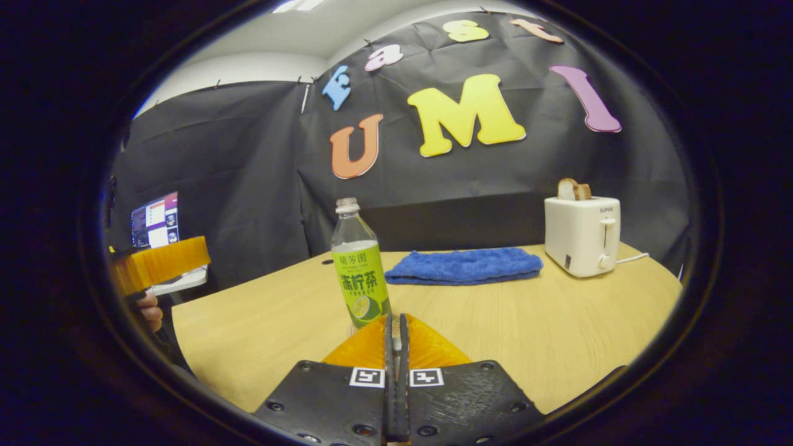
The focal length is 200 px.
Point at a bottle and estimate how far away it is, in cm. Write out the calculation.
Position in the image: (354, 240)
Edges: (335, 266), (380, 256)
Apparent span = √((380 - 335)² + (266 - 256)²) = 46 px
True span ≈ 5.2 cm
Distance from the camera = focal length × true span / apparent span = 200 × 5.2 / 46 = 22.6 cm
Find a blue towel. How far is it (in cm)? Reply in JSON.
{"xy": [474, 267], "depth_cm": 40.4}
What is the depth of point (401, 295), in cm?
38.1
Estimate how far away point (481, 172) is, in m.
0.500
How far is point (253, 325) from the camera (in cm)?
28.4
